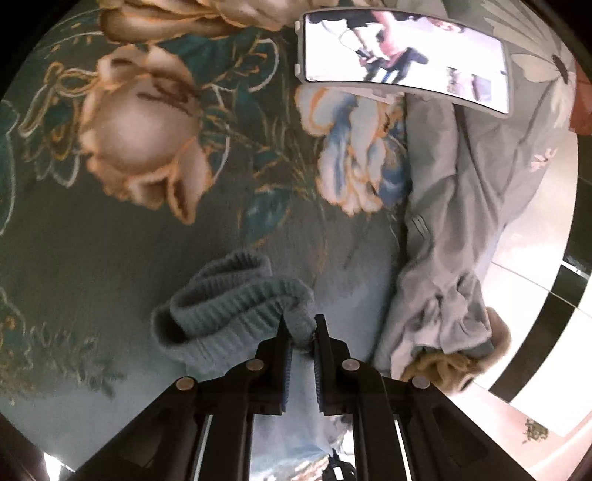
more remote of the point at (392, 352) and the point at (473, 153): the point at (392, 352)
depth to the point at (273, 167): 0.160 metres
the point at (228, 362) distance from lens: 0.129 metres
measured depth of the point at (331, 78): 0.126 metres
the point at (235, 255) distance to camera: 0.156 metres
d(the point at (393, 363), the point at (273, 167)): 0.364 metres
the point at (393, 363) observed depth: 0.347 metres
